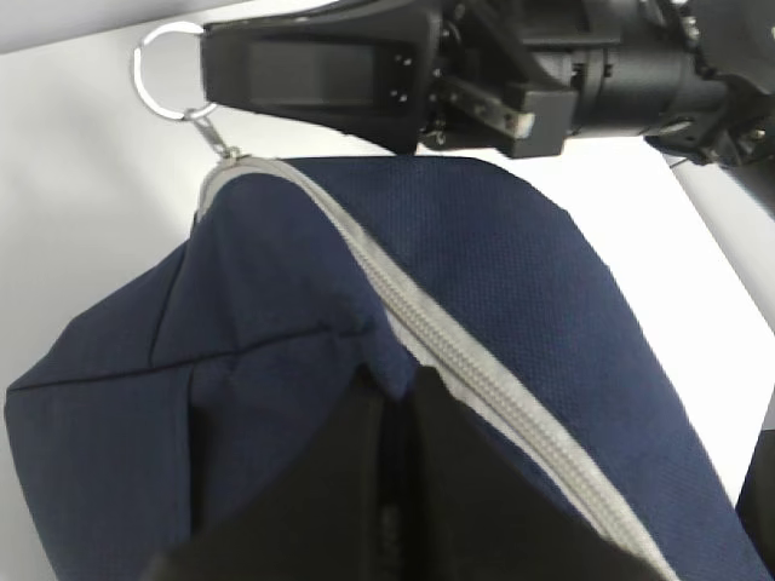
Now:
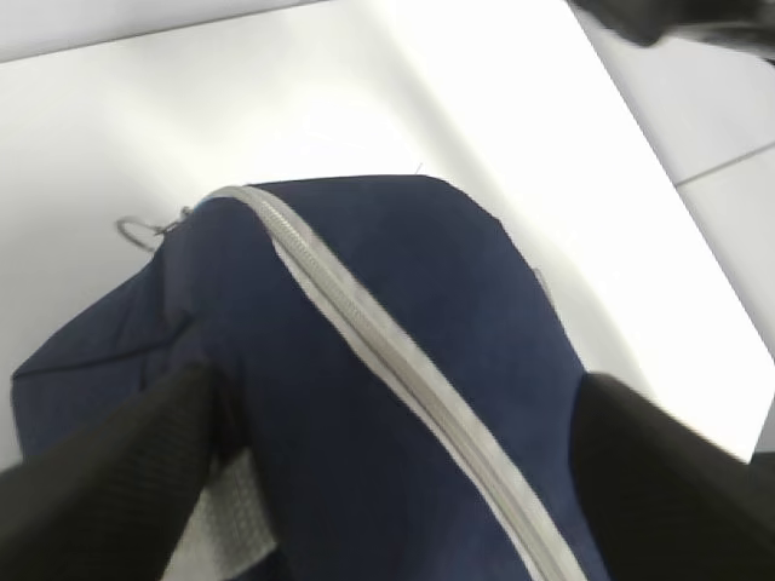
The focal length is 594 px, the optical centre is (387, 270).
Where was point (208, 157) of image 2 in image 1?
[158, 164]
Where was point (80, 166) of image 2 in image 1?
[14, 184]
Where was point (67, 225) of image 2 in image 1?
[4, 250]
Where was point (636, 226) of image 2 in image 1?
[619, 204]
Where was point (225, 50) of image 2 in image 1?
[169, 47]
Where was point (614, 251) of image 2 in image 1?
[598, 231]
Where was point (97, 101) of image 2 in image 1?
[29, 111]
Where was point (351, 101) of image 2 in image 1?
hidden
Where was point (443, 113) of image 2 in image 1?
hidden
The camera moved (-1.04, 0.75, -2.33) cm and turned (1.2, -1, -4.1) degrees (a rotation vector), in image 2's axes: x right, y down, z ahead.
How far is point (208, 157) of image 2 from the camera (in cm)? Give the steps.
In image 1: (158, 164)
Lens distortion: small
Corrected for the turn = (158, 164) rotated by (-1.2, 1, 4.1) degrees = (178, 162)
Disparity in x = 178 − 208 = -30 px
Pixels from centre = 178 − 387 = -209 px
Depth = (focal length × move right − pixels from centre × move ahead) ÷ disparity = (594 × (-1.04) − (-209) × (-2.33)) ÷ (-30) = (-617.76 − 486.97) ÷ (-30) = -1104.73 ÷ (-30) = 36.8 cm
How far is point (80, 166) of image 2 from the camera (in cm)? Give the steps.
In image 1: (14, 184)
Lens distortion: small
Corrected for the turn = (14, 184) rotated by (-1.2, 1, 4.1) degrees = (36, 172)
Disparity in x = 36 − 80 = -44 px
Pixels from centre = 36 − 387 = -351 px
Depth = (focal length × move right − pixels from centre × move ahead) ÷ disparity = (594 × (-1.04) − (-351) × (-2.33)) ÷ (-44) = (-617.76 − 817.83) ÷ (-44) = -1435.59 ÷ (-44) = 32.6 cm
